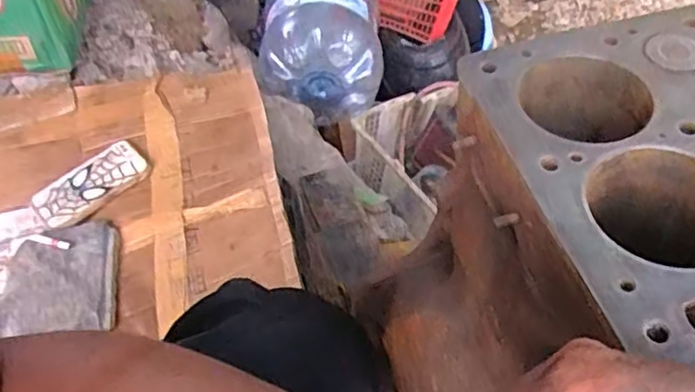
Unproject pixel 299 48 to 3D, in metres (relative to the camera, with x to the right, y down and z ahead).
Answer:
(-0.081, -0.259, 1.103)

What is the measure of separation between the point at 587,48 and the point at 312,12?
2.738 feet

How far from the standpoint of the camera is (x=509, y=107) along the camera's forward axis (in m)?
0.36

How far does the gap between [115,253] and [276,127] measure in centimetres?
34.2

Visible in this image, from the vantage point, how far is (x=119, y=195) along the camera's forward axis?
890 mm

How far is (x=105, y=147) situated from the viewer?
36.36 inches

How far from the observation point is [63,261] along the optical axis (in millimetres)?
812

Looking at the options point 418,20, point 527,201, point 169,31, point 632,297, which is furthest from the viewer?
point 418,20

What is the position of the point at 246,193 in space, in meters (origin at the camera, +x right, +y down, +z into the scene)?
(-0.130, -0.004, 0.843)

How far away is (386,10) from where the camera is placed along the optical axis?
4.670 feet

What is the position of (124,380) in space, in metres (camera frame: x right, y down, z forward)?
(-0.103, 0.086, 0.305)

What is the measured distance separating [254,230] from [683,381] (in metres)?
0.67

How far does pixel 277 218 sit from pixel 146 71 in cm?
49.0

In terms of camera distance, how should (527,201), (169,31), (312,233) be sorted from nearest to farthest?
(527,201) < (312,233) < (169,31)

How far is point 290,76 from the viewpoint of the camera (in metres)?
1.15

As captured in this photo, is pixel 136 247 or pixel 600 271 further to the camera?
pixel 136 247

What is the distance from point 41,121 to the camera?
0.94 meters

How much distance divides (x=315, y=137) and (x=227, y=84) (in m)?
0.17

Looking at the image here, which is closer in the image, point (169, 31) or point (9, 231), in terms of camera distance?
point (9, 231)

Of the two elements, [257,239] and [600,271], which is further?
[257,239]

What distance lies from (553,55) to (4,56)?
2.947 feet

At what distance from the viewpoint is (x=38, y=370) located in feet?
1.06

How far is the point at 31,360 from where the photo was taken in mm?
331
